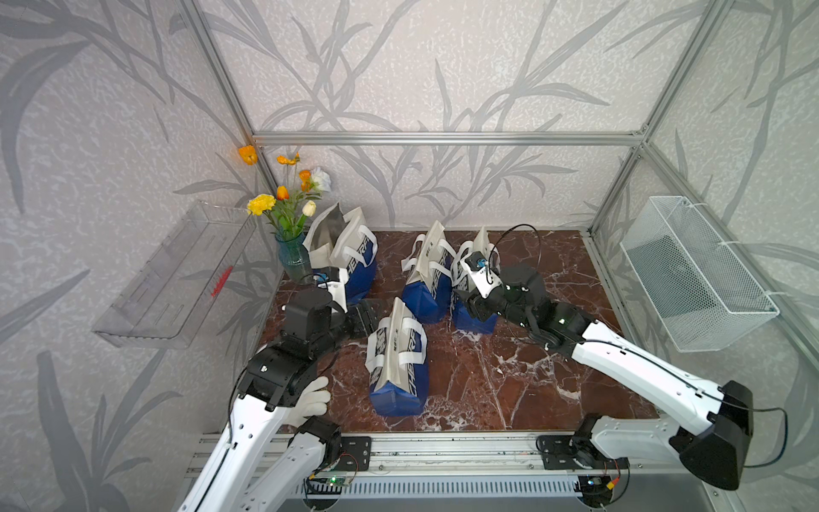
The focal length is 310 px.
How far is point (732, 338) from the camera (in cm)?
66.8
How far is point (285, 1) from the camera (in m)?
0.723
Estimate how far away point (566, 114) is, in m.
0.936
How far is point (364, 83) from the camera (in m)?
0.863
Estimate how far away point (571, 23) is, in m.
0.762
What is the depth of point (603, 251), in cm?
121.7
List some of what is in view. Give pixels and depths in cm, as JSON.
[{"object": "artificial flower bouquet", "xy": [287, 211], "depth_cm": 93.2}, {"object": "white wire basket", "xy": [715, 308], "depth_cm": 60.9}, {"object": "red item on shelf", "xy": [220, 283], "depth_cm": 68.4}, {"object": "blue glass vase", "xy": [294, 255], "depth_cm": 98.9}]
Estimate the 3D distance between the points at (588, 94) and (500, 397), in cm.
87.4
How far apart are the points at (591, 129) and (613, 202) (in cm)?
30.2
